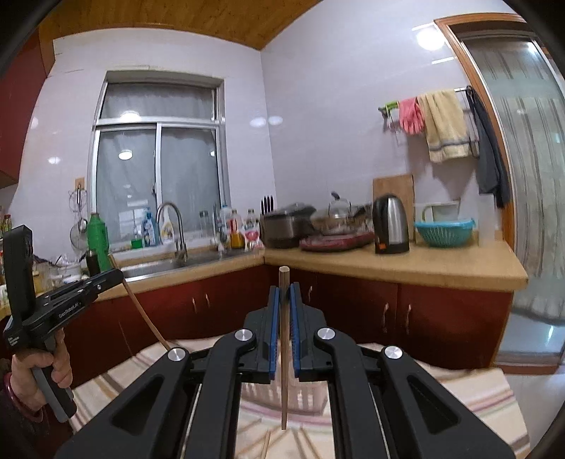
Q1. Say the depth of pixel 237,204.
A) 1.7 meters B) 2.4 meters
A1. A

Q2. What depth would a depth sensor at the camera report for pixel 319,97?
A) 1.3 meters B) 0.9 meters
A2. A

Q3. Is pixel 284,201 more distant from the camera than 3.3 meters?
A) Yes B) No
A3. B

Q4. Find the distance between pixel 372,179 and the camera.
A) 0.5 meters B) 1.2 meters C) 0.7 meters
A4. B

